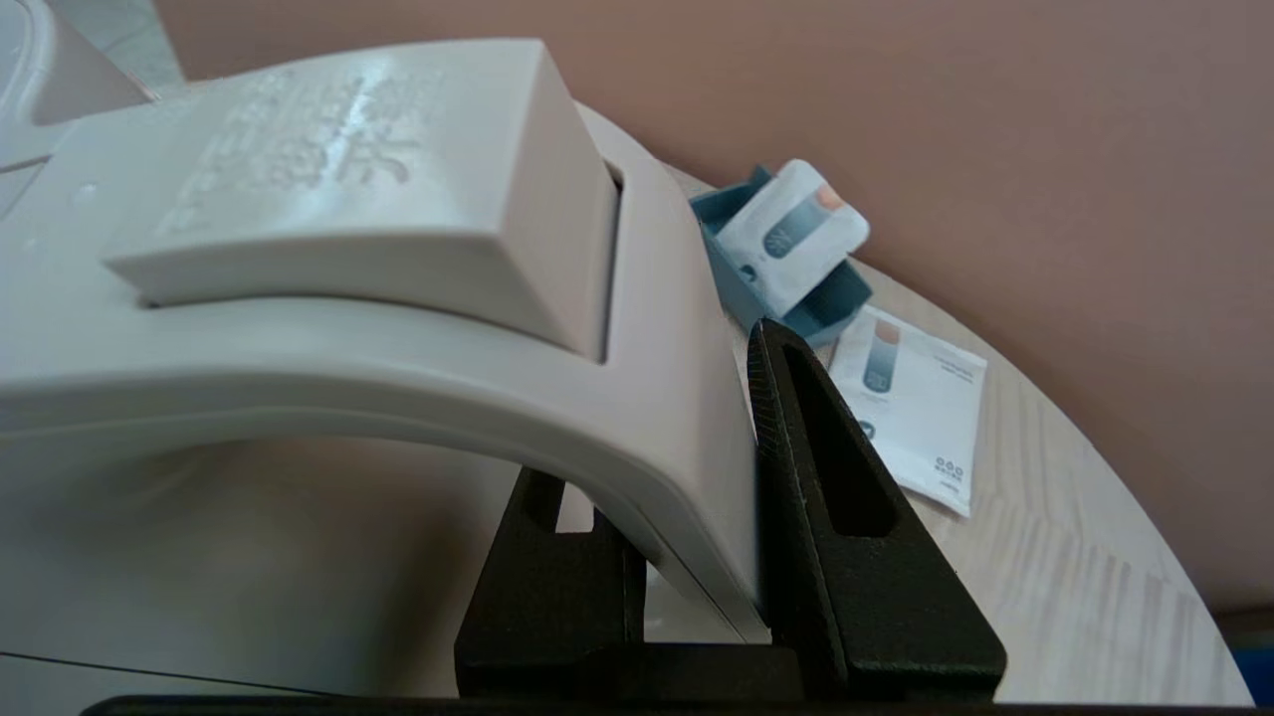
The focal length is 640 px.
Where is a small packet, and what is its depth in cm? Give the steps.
Location: (793, 232)
Edges: (746, 277), (835, 193)
Size in pixels = sqrt((835 - 746)^2 + (277 - 193)^2) = 122 px
True size ≈ 7.1 cm
Distance = focal length * true size / size in pixels = 640 * 7.1 / 122 = 37.2 cm
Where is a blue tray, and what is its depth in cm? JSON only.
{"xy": [824, 311], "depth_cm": 39.5}
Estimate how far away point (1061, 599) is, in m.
0.356
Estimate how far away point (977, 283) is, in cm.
41.6
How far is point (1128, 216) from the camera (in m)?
0.344
